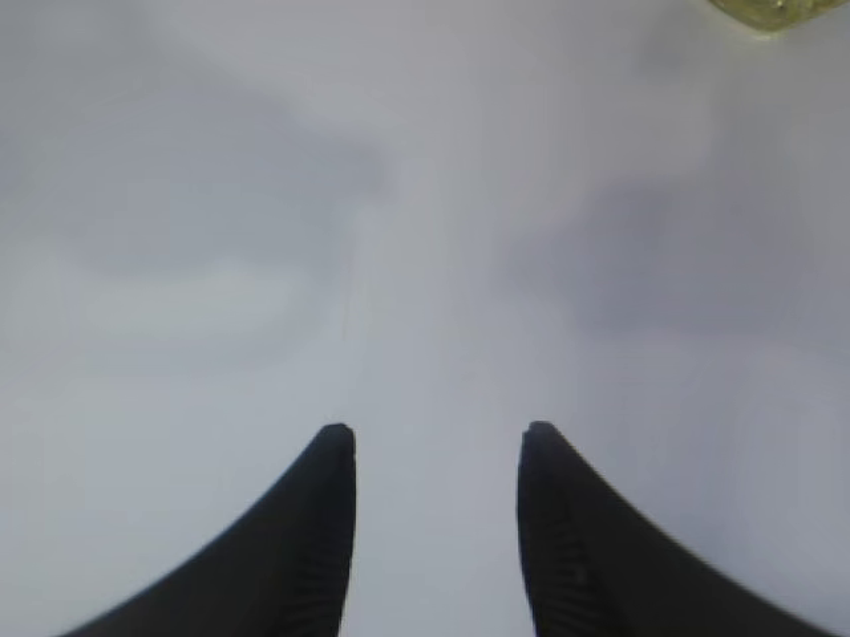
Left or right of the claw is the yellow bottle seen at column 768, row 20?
right

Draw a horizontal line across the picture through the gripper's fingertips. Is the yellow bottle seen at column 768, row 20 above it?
yes

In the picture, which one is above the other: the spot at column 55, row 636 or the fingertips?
the fingertips

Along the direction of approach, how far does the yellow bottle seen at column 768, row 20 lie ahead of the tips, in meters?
0.197

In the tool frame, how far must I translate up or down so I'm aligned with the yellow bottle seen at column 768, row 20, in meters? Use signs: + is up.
0.082

